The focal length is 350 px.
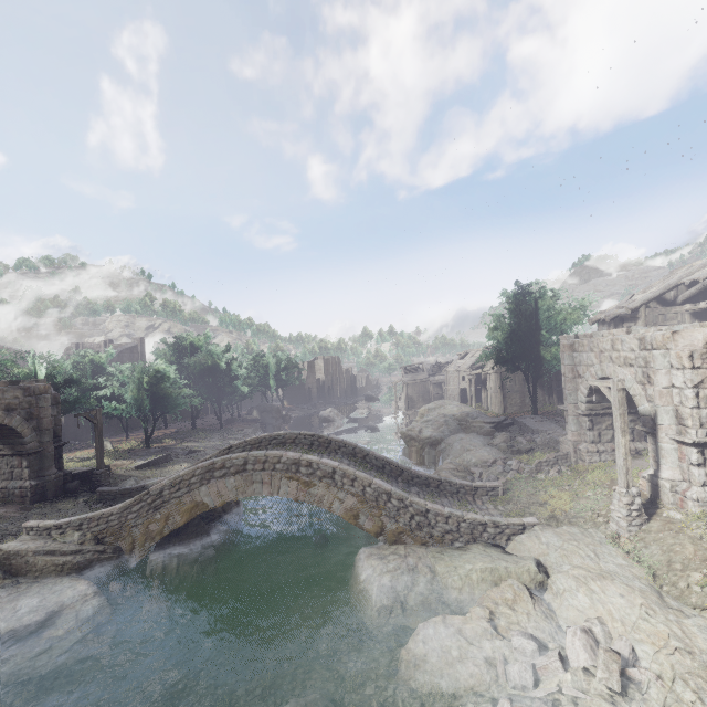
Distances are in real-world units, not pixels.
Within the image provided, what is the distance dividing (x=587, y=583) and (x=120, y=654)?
1363 cm

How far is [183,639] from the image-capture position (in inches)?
438

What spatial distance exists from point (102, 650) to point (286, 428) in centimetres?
4465

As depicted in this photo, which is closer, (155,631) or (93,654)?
(93,654)

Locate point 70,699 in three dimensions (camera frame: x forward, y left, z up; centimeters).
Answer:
(919, 736, -900)

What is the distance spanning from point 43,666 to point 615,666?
1476 centimetres

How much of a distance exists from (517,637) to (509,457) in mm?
14072

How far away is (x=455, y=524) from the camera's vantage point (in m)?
13.1

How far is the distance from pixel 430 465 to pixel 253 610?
18256 mm

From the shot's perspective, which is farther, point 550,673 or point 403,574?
point 403,574

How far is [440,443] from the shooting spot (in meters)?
29.0

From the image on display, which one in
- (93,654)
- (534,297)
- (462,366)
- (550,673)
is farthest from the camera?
(462,366)

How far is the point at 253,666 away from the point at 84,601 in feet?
20.8

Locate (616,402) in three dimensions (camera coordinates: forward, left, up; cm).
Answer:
(1161, -865, -161)

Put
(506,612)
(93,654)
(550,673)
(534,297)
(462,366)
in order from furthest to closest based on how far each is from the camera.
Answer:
1. (462,366)
2. (534,297)
3. (93,654)
4. (506,612)
5. (550,673)

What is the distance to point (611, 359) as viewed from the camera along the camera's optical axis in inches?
583

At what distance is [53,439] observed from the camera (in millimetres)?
19969

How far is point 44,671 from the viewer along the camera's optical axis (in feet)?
32.8

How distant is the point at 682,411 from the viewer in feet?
37.9

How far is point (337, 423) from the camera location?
52.5m

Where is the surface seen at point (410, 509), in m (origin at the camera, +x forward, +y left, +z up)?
(13.26, -2.13, -5.86)

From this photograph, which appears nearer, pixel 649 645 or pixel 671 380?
pixel 649 645

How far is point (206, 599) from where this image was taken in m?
13.0
